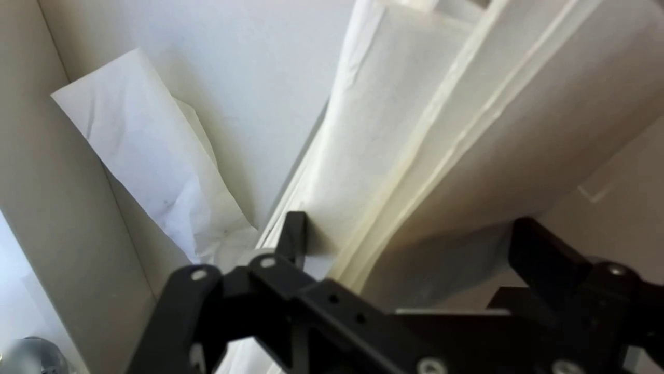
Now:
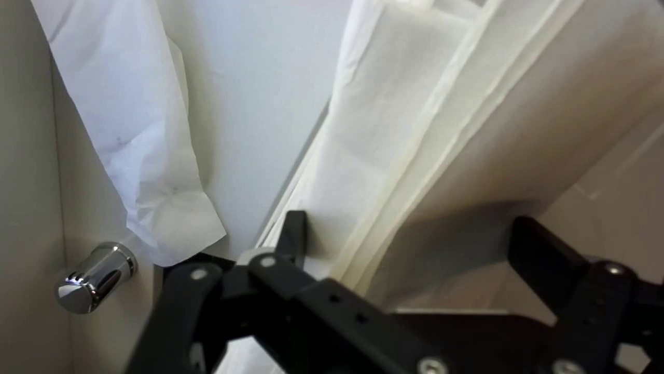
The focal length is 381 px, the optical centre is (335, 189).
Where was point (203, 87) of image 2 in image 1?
[222, 134]
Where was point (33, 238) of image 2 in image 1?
[128, 304]
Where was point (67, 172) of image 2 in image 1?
[138, 241]
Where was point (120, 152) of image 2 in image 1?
[170, 213]
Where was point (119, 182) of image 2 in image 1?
[177, 239]
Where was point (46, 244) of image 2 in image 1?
[140, 307]
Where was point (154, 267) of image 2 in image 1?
hidden
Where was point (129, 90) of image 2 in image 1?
[160, 158]
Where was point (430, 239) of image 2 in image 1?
[433, 228]
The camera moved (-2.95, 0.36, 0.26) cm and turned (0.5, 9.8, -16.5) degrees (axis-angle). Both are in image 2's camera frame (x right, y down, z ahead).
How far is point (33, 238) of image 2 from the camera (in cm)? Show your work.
In image 1: (128, 304)
Lens distortion: small
With the camera's turn undone = (128, 304) rotated by (-0.5, -9.8, 16.5) degrees = (5, 241)
Shift in x = 5 - 33 = -28 px
Pixels from centre = 5 - 335 = -330 px
Depth = (focal length * move right - pixels from centre * move ahead) / shift = (381 * (-2.95) - (-330) * 0.26) / (-28) = (-1123.95 - (-85.8)) / (-28) = -1038.15 / (-28) = 37.1 cm
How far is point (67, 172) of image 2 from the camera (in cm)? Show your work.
In image 1: (138, 241)
Lens distortion: small
With the camera's turn undone = (138, 241) rotated by (-0.5, -9.8, 16.5) degrees = (39, 176)
Shift in x = 39 - 67 = -28 px
Pixels from centre = 39 - 335 = -296 px
Depth = (focal length * move right - pixels from centre * move ahead) / shift = (381 * (-2.95) - (-296) * 0.26) / (-28) = (-1123.95 - (-76.96)) / (-28) = -1046.99 / (-28) = 37.4 cm
